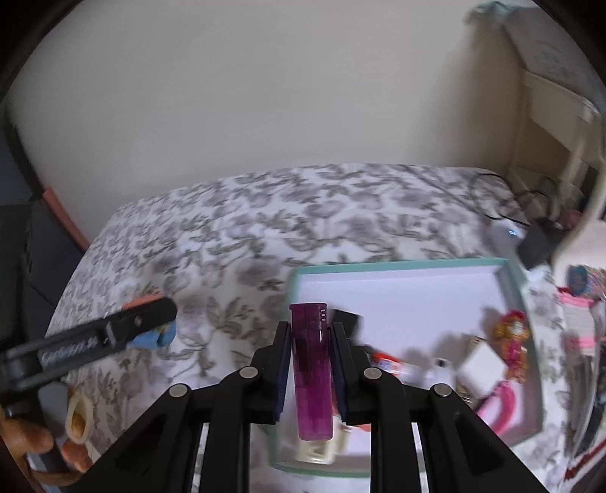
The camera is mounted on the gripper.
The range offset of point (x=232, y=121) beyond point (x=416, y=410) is 15 inches.
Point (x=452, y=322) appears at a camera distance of 9 inches.
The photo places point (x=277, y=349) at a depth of 4 inches.
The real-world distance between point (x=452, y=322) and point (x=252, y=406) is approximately 10 inches.
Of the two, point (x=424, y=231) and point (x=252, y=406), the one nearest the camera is point (x=252, y=406).
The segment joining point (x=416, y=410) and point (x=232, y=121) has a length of 23 inches.
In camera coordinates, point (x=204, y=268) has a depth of 14 inches.
